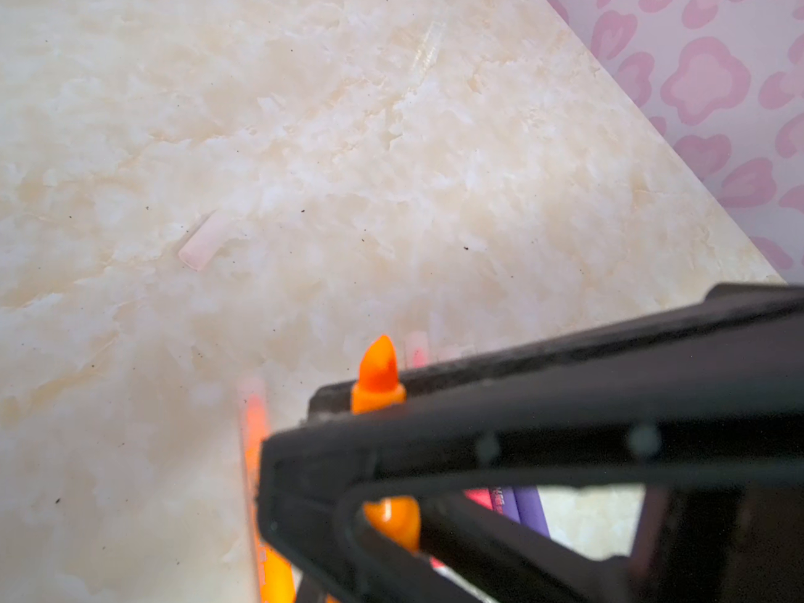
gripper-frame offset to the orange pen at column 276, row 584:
4.0 cm to the left, 9.5 cm down, 6.3 cm forward
